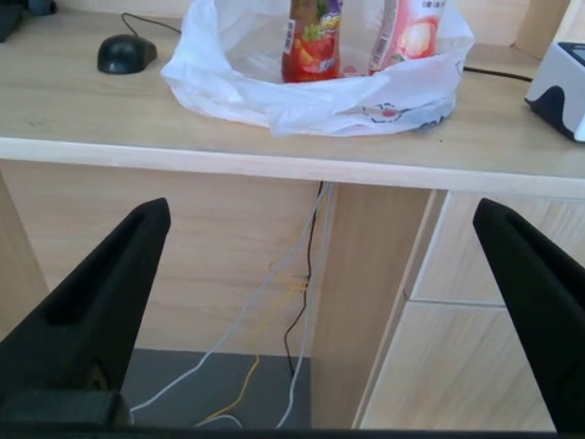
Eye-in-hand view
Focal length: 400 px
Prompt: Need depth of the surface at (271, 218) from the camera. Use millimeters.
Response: 896

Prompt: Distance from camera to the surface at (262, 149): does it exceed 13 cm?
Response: Yep.

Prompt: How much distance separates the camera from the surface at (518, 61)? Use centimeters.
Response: 57.0

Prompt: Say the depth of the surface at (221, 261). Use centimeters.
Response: 98.4

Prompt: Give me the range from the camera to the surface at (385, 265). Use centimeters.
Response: 47.5

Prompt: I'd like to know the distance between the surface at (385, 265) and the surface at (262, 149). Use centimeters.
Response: 23.3

